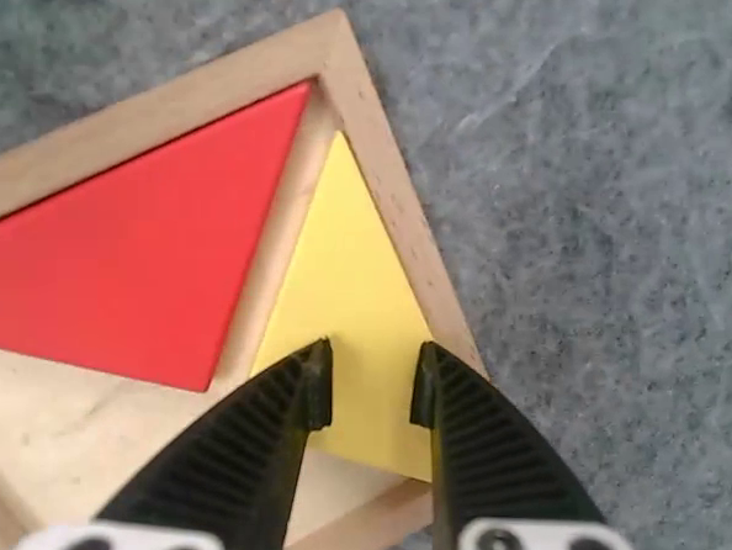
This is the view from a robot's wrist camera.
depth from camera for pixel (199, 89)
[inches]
4.3 inches
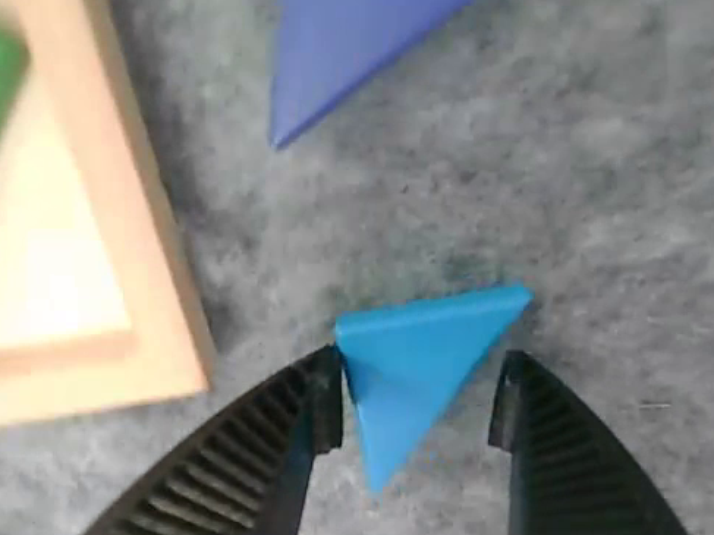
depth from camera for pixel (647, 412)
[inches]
5.0 inches
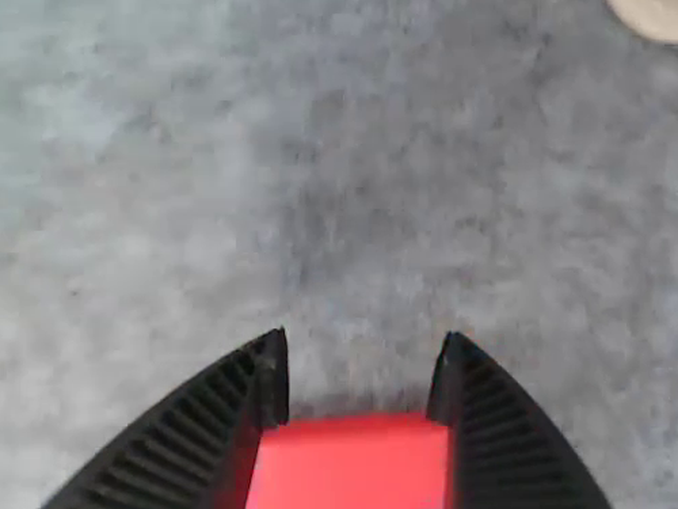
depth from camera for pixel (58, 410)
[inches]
5.9 inches
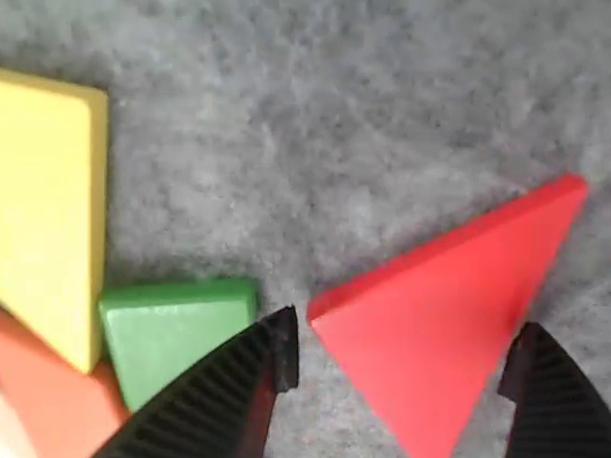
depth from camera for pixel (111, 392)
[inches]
5.4 inches
